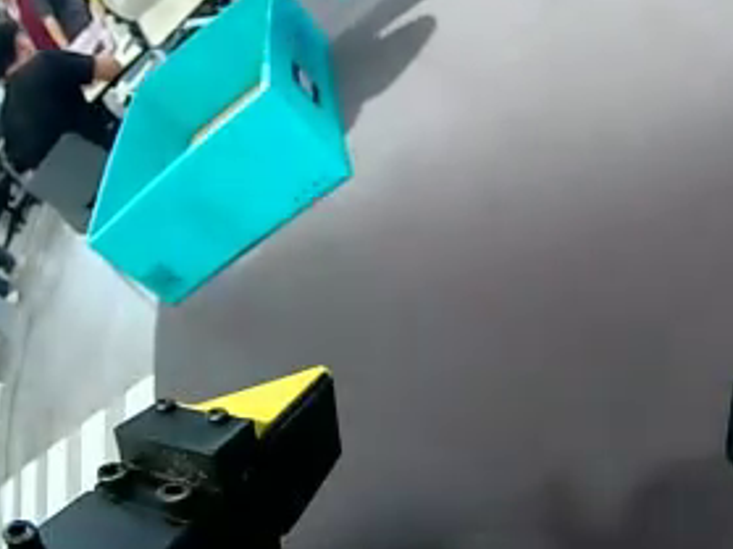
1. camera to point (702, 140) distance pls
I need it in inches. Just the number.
13.8
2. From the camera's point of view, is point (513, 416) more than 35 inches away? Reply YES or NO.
NO
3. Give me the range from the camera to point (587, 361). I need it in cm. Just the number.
33.8
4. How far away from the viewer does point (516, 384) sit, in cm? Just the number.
36.3
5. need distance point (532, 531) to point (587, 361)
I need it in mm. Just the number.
118
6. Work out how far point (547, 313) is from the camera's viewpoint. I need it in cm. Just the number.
37.2
